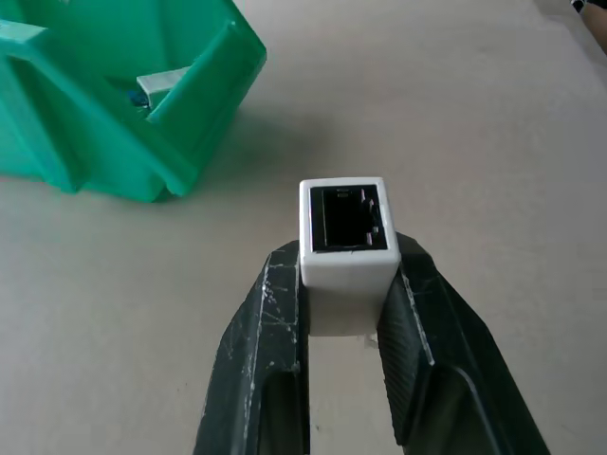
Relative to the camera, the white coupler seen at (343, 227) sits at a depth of 0.08 m.
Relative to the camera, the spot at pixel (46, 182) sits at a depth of 0.17 m.
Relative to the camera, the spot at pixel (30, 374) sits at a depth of 0.12 m.
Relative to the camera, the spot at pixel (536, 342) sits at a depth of 0.14 m.
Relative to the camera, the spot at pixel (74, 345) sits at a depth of 0.13 m.
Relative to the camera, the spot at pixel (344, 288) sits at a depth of 0.07 m.
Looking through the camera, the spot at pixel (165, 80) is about 0.21 m away.
